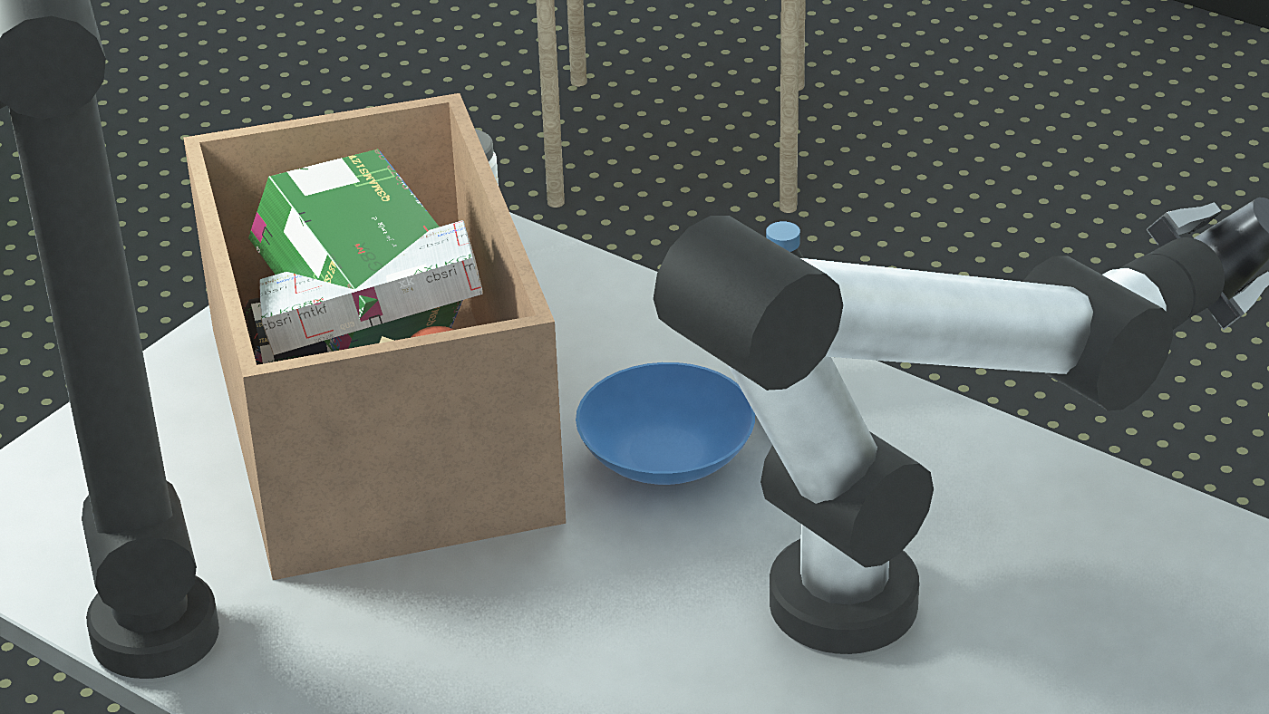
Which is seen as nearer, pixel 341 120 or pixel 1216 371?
pixel 341 120

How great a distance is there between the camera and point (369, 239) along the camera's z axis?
231.7 cm

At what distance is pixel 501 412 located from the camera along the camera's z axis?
7.339 ft

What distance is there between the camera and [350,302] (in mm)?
2268

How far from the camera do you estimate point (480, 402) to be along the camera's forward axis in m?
2.225

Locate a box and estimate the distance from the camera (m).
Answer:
(394,286), 2.268 m

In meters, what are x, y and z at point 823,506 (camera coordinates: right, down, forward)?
(0.151, 0.119, 2.110)

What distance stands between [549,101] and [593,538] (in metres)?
1.979

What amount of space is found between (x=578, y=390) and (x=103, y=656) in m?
0.533

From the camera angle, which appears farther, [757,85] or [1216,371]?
[757,85]

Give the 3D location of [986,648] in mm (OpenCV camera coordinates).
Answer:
(291, 241, 2187)

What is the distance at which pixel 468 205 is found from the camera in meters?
2.475

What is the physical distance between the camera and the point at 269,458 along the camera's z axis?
220.1cm

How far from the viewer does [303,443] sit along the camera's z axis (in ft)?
7.221

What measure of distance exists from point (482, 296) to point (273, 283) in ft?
0.777

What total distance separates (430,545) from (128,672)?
285 millimetres

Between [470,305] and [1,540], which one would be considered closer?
[1,540]

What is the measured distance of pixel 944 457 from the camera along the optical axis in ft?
7.831
